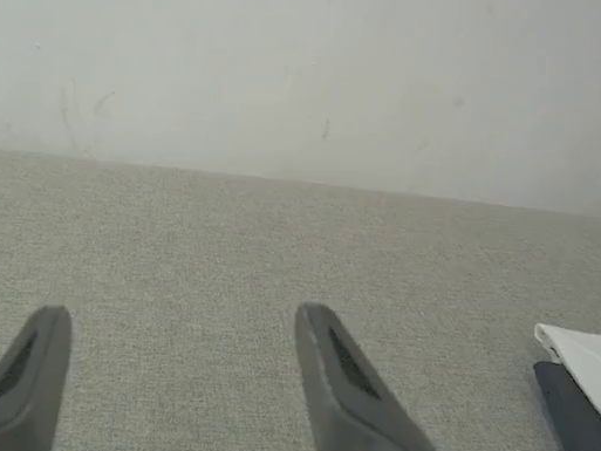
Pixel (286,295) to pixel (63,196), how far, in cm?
16.9

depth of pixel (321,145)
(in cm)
61.0

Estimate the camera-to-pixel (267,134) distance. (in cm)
58.9

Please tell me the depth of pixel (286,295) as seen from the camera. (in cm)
31.5

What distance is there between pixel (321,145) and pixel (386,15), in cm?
13.9

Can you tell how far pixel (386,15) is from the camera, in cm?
53.9

